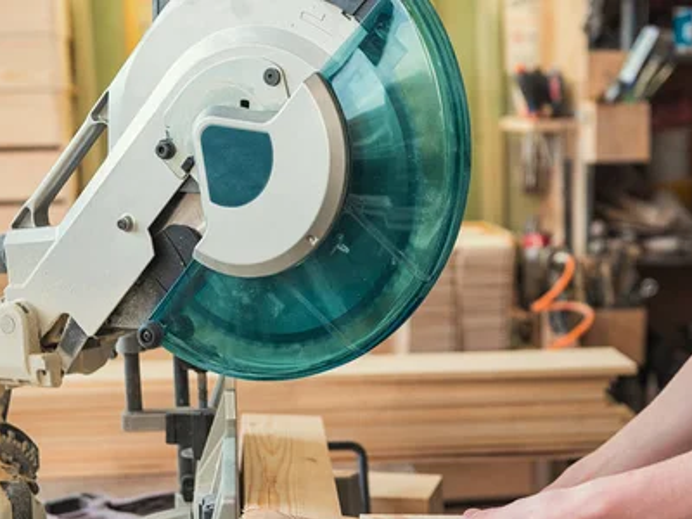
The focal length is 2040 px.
Tell me if the wooden plank near (355,414) would slide into a 0.3 metres opening without touching the sides.
Yep
